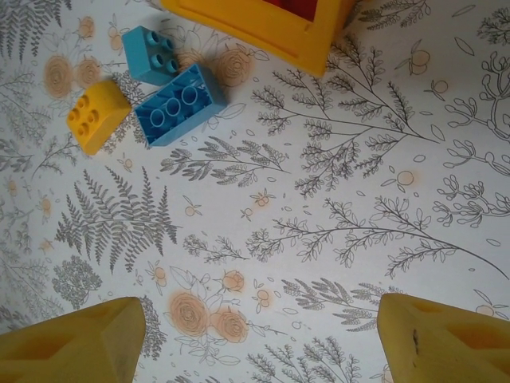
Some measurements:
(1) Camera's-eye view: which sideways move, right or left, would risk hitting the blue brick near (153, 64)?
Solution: left
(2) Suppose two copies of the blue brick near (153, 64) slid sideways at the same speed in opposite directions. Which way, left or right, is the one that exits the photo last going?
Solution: right
